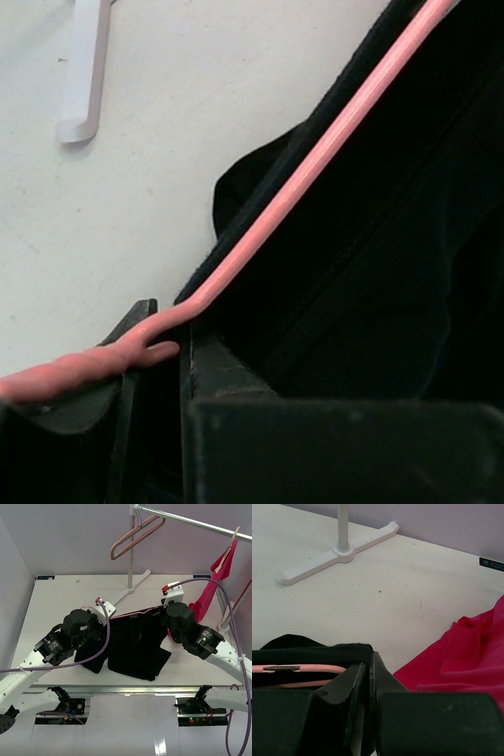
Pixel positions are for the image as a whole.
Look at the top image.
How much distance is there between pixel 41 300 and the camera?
45.6cm

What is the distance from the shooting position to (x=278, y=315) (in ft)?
0.458

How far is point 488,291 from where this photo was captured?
36.5 cm

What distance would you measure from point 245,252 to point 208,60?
42.1 centimetres

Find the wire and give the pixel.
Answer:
(335,139)

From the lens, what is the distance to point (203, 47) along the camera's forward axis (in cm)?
49.4

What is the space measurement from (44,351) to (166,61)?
29.1cm

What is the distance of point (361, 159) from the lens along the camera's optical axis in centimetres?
14.4

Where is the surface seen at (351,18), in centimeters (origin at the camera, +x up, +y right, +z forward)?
(20.5, 8.7, 47.6)

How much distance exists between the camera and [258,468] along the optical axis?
0.105 feet

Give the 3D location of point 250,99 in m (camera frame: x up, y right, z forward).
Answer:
(0.135, -0.002, 0.472)

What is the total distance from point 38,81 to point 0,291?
8.48 inches

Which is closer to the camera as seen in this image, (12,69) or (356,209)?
(356,209)

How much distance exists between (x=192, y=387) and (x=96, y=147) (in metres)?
0.440

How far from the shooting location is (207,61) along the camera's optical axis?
1.605ft

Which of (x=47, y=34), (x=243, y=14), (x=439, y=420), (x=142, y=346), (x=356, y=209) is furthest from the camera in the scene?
(x=47, y=34)

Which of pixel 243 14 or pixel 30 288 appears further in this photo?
pixel 243 14

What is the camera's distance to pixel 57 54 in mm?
520
